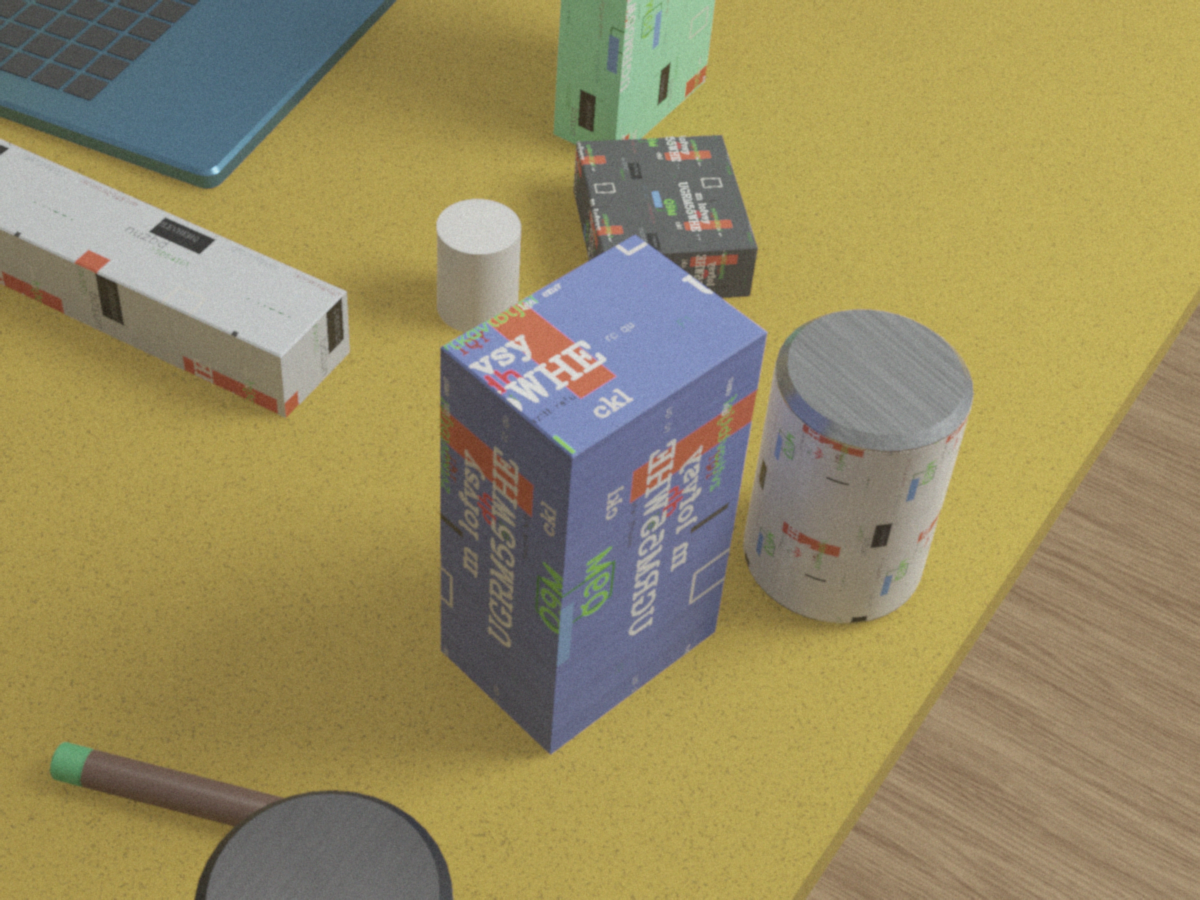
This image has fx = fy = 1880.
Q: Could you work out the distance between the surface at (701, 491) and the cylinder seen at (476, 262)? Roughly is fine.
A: ~0.21 metres
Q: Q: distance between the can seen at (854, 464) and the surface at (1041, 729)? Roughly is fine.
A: Roughly 0.94 metres in a straight line.
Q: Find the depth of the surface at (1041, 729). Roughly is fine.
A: Roughly 1.55 metres.
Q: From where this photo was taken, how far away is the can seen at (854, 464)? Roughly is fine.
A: Depth: 0.68 metres.
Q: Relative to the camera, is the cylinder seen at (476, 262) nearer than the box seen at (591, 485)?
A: No
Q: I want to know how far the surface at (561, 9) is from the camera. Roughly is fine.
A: That's 0.90 metres.
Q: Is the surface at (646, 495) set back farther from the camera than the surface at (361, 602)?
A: No
